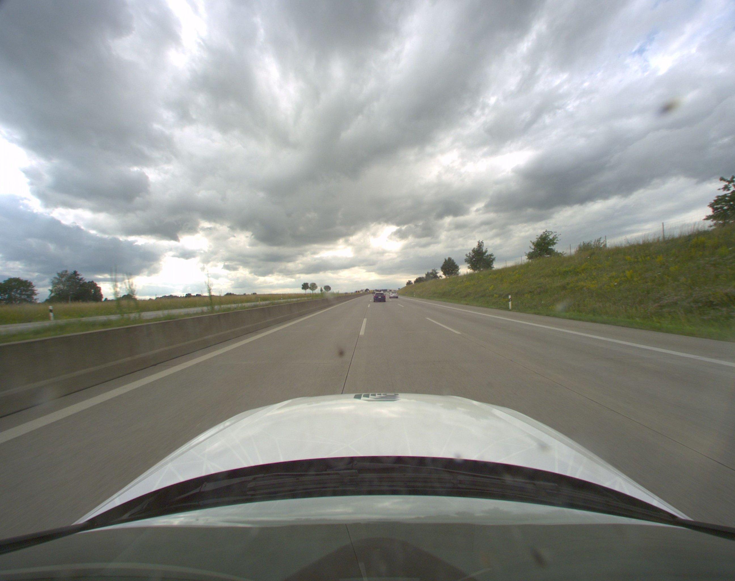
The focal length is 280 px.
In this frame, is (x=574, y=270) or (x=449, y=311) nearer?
(x=449, y=311)

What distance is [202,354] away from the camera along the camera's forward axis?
6.91 m

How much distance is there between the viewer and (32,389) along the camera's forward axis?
3883 millimetres

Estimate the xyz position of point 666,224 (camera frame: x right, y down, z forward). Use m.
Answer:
(22.40, -4.85, 20.98)

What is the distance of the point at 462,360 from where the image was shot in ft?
19.5

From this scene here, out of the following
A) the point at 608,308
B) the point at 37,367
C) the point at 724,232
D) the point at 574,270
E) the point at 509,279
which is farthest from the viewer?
the point at 509,279

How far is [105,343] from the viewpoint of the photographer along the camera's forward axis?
507 cm

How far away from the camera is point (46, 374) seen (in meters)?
4.12

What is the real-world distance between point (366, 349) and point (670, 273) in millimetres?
19677

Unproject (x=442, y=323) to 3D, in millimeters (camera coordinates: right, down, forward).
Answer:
(3235, 1565, 12726)

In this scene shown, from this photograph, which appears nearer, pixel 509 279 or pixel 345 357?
pixel 345 357

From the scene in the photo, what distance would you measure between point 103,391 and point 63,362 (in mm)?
748

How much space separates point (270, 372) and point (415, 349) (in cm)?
359

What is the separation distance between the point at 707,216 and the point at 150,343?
34.6 m

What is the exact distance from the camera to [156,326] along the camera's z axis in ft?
20.7

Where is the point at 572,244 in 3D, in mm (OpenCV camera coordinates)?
(22397, -4866, 30782)

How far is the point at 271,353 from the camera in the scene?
6879 mm

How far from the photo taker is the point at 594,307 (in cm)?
1649

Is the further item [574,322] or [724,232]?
[724,232]

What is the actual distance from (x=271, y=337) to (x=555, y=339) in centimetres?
904

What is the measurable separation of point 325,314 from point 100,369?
46.9 feet

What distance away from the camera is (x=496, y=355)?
6297mm

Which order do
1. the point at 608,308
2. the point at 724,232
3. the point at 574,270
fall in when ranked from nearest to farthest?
the point at 608,308 < the point at 724,232 < the point at 574,270
